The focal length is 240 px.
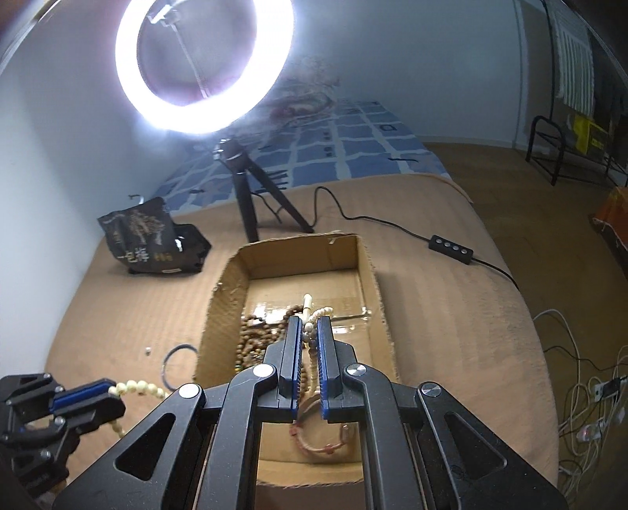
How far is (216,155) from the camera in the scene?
0.29 metres

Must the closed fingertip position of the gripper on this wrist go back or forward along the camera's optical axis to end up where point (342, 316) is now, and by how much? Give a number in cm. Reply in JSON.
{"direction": "forward", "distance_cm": 14.5}

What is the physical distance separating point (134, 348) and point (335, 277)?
1.113 feet

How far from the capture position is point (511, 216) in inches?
30.45

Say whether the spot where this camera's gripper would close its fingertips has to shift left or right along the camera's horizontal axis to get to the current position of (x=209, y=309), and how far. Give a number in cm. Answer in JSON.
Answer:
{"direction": "left", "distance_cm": 11.0}

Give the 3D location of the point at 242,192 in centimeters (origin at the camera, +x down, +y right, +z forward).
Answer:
(-9.2, -9.1, 31.0)

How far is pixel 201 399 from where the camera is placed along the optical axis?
0.06 m

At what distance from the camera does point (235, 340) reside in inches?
10.56

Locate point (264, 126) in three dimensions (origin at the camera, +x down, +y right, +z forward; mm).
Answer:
(-592, -199, 940)

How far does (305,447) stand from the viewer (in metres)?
0.16

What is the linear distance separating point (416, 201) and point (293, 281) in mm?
272

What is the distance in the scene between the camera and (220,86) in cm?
20.7

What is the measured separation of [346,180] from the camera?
1.645 feet

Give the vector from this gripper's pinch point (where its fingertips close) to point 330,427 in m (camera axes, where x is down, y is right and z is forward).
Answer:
(0.122, 0.019, 0.060)

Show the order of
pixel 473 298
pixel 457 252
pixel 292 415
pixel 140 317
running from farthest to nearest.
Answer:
pixel 140 317
pixel 457 252
pixel 473 298
pixel 292 415

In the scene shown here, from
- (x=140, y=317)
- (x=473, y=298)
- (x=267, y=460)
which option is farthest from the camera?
(x=140, y=317)

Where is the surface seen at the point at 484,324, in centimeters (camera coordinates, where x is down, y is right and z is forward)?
(7.7, 21.0, 22.6)

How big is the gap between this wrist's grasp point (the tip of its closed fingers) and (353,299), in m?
0.17

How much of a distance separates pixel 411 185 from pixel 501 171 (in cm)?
115.2

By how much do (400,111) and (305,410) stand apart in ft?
5.31

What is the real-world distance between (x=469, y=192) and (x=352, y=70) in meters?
0.95

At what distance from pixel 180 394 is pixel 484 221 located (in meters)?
1.08

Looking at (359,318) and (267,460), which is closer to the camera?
(267,460)

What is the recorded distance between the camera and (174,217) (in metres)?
0.57

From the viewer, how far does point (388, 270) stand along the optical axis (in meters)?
0.31

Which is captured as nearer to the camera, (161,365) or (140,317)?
(161,365)

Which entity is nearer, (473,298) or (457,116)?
(473,298)
